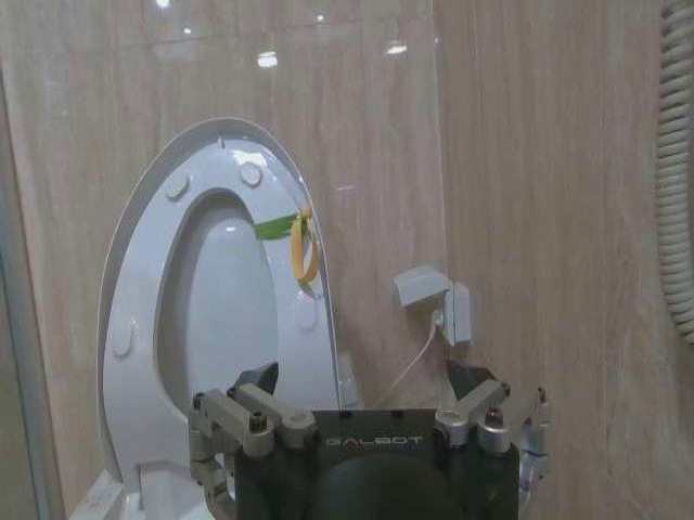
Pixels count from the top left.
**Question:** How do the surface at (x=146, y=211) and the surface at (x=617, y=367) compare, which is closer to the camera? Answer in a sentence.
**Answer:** I'd say the surface at (x=617, y=367).

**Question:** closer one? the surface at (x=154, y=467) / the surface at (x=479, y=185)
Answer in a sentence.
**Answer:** I'd say the surface at (x=154, y=467).

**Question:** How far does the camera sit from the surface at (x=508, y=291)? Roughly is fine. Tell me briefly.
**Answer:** 62 centimetres.

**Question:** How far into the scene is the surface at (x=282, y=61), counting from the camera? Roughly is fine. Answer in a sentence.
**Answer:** The depth is 88 centimetres.

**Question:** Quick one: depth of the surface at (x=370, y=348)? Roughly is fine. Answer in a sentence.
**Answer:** The depth is 93 centimetres.

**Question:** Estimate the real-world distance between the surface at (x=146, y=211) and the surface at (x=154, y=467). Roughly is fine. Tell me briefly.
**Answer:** roughly 32 centimetres

